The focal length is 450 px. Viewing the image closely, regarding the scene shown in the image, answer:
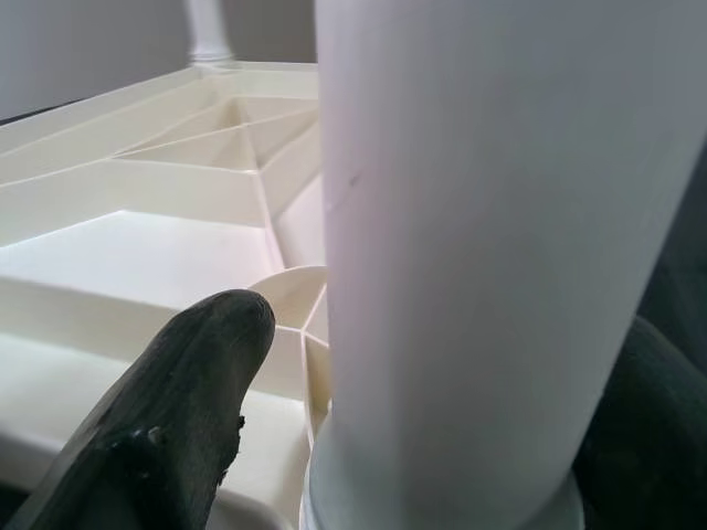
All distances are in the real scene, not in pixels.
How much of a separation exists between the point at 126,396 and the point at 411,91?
53mm

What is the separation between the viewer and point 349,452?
66 mm

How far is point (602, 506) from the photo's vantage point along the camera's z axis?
64 millimetres

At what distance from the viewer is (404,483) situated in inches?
2.37

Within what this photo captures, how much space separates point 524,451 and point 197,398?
0.149ft

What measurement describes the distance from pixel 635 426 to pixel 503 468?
0.064ft

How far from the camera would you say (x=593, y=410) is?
0.062 metres

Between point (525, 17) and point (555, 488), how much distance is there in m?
0.063

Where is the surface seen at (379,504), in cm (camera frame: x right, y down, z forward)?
(0.3, 3.5, 6.4)

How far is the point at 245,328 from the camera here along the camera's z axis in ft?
0.281

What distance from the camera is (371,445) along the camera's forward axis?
6.1 centimetres

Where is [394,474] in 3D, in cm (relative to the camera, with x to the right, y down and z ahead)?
(0.5, 2.9, 6.0)

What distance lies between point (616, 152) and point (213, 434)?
0.065m

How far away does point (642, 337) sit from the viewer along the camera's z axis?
0.064m

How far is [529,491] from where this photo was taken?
2.40 inches

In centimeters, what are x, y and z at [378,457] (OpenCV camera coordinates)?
(0.3, 2.7, 6.1)

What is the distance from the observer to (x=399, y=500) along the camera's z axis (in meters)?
0.062

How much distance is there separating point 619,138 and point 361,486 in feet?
0.182
